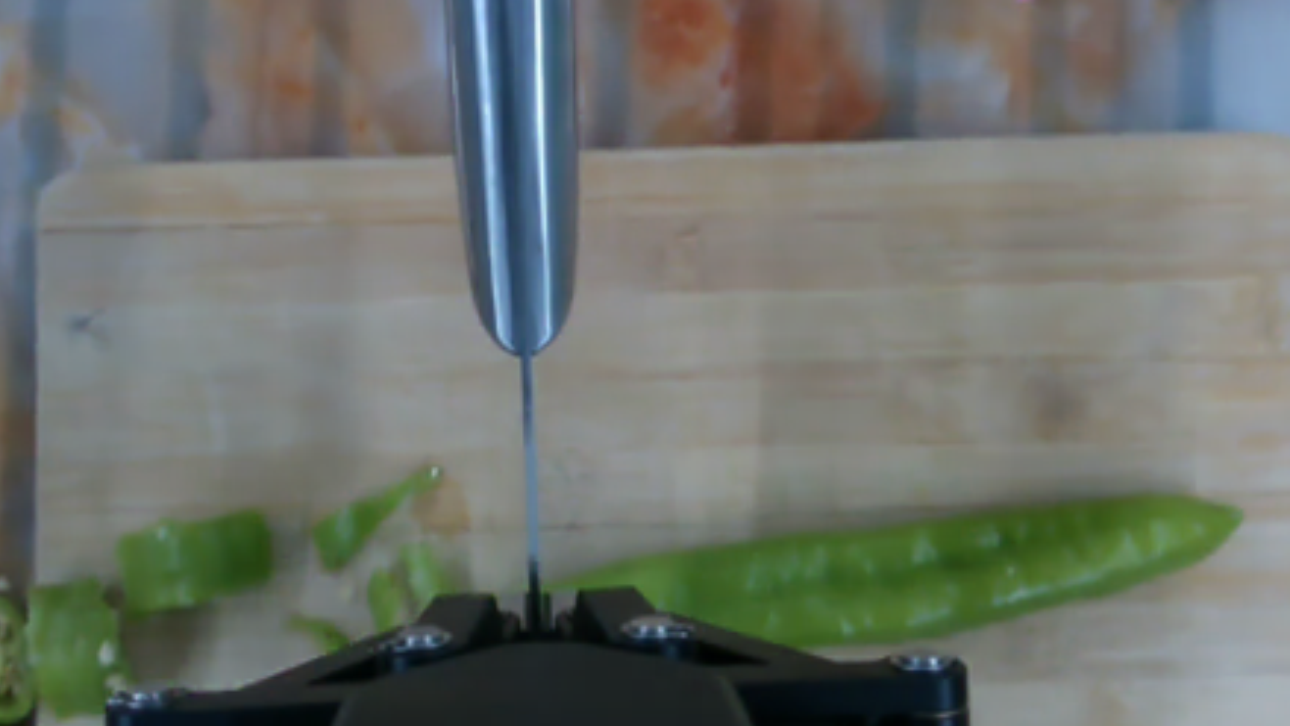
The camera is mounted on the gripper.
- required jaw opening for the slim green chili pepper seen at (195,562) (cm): 2.1
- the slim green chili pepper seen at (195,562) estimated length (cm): 3.8
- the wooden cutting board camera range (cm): 34.8
